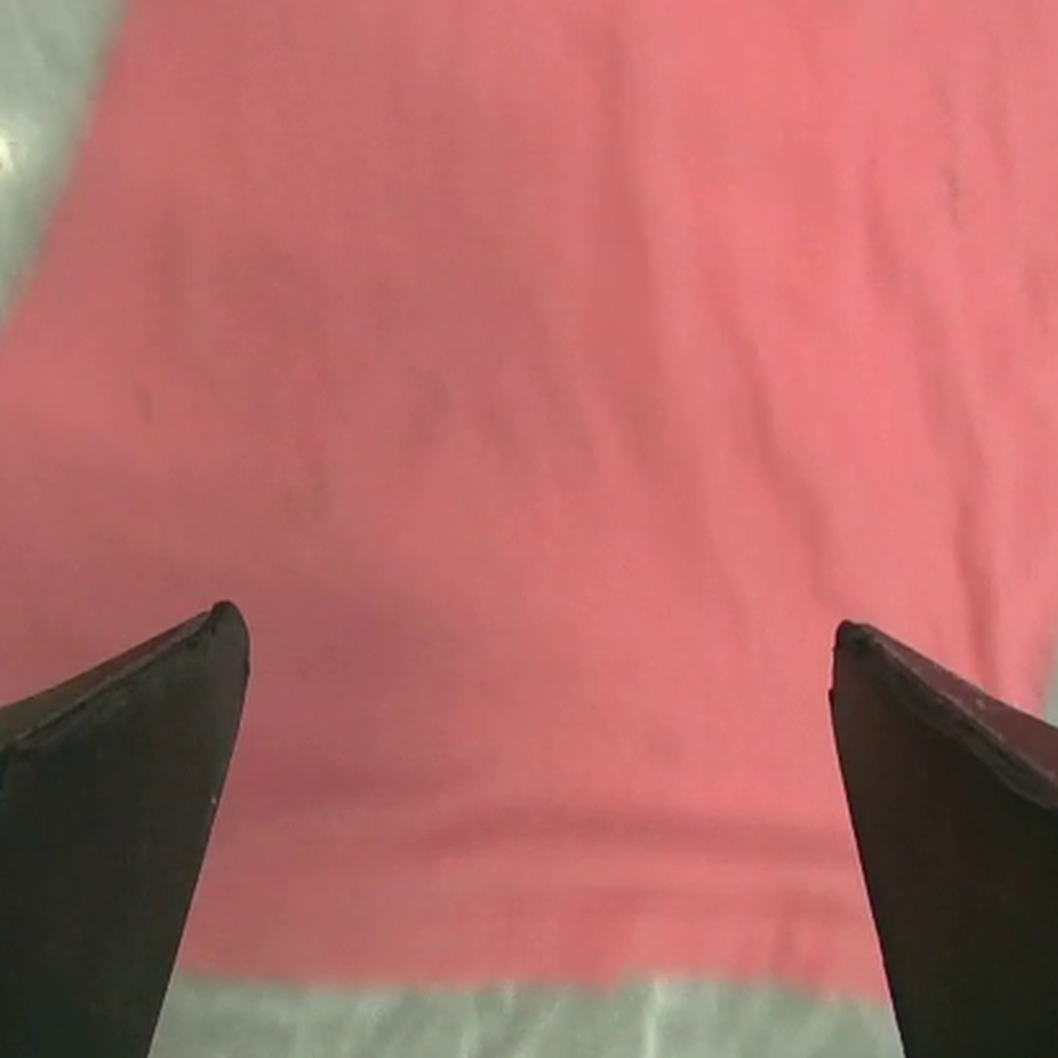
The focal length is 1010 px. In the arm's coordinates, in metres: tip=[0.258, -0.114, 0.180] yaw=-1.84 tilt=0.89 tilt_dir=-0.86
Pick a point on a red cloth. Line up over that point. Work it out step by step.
Red cloth: at (571, 300)
Where the gripper would land: (228, 492)
Error right in the picture ≈ 0.114 m
Error up in the picture ≈ 0.056 m
Picture right, in the arm's axes = (cos(yaw), sin(yaw)) = (cos(-1.84), sin(-1.84)) = (-0.266, -0.964)
Picture up, in the arm's axes = (-sin(yaw), cos(yaw)) = (0.964, -0.266)
Move = error right × picture right + error up × picture up = 0.114 × (-0.266, -0.964) + 0.056 × (0.964, -0.266) = (0.024, -0.125) m
Target = tip + move = (0.258, -0.114) + (0.024, -0.125) = (0.282, -0.239) m
Length of the move = √(0.024² + (-0.125)²) = 0.127 m
Already lined up (within 0.02 m)? 0.127 ≥ 0.02, so no
